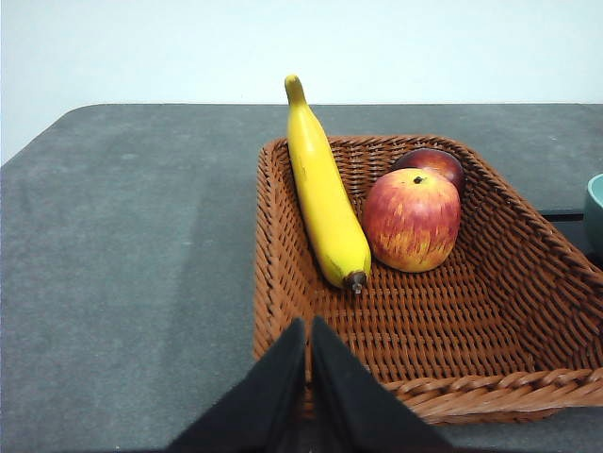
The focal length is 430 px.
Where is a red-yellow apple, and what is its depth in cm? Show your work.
Pixel: (412, 220)
Edges: (411, 168), (411, 271)
Size in the image = 271 - 168 = 103 px
Physical size ≈ 7.6 cm
Distance from the camera = focal length * physical size / size in the image = 430 * 7.6 / 103 = 31.7 cm
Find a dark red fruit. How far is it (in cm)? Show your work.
Pixel: (433, 163)
Edges: (404, 154), (463, 176)
Size in the image = sqrt((463 - 404)^2 + (176 - 154)^2) = 63 px
Physical size ≈ 5.2 cm
Distance from the camera = focal length * physical size / size in the image = 430 * 5.2 / 63 = 35.5 cm
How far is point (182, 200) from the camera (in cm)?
43.4
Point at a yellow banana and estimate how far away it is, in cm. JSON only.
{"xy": [325, 193], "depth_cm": 33.2}
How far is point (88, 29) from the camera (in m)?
0.658
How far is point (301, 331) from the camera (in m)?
0.111
